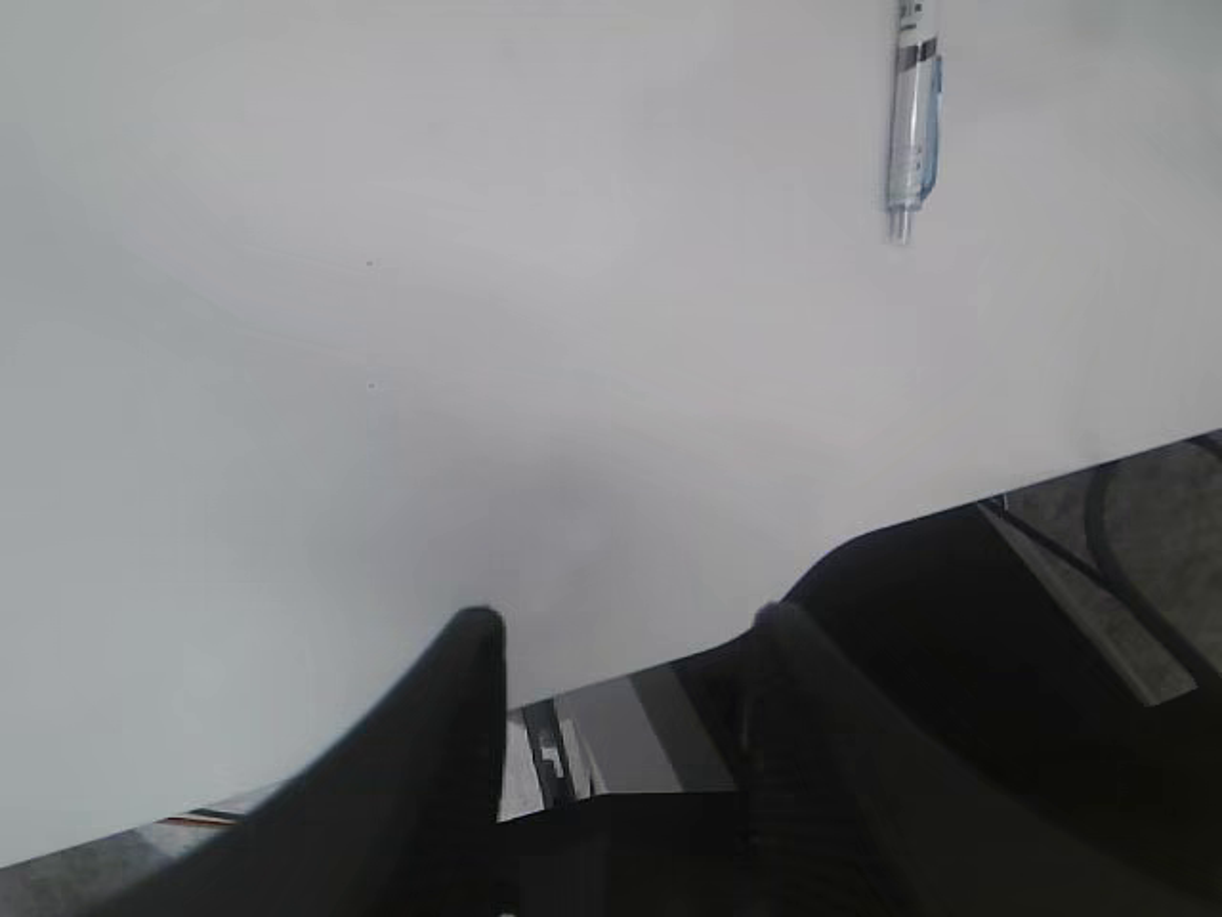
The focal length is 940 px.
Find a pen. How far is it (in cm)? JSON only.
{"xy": [913, 132], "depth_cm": 30.2}
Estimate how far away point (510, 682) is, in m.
0.315
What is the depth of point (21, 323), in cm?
27.5
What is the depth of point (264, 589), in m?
0.296
